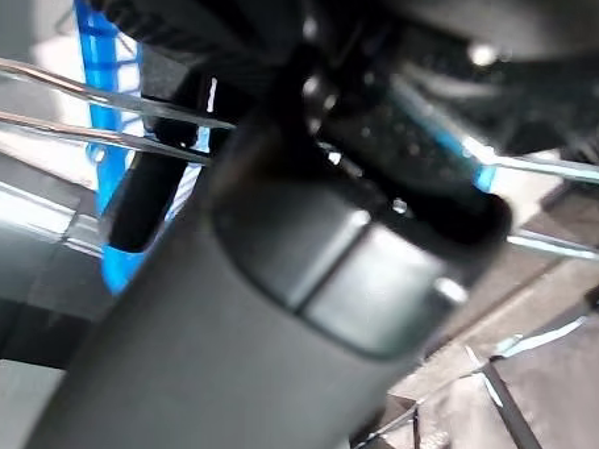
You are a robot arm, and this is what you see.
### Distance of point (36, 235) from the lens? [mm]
537

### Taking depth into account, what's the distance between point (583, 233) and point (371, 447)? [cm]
75.8

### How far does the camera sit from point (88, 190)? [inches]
24.8

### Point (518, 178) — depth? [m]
0.776

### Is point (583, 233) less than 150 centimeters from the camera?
Yes

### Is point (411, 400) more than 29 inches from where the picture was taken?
Yes

